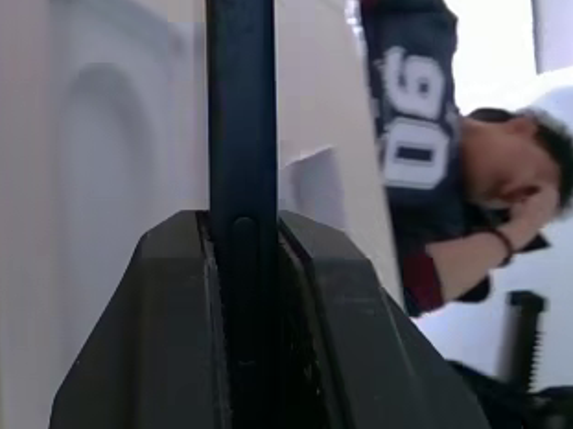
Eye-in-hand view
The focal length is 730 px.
the spot at <330, 330> camera distance: 3 inches.
estimated 3D distance, the spot at <131, 89> to the spot at <177, 339>: 8 inches.
the spot at <83, 115> depth (from camera): 9 inches.
camera range to the spot at <34, 150>: 7 inches.
camera-nearest of the spot at <131, 89> and the spot at <338, 277>: The spot at <338, 277>.
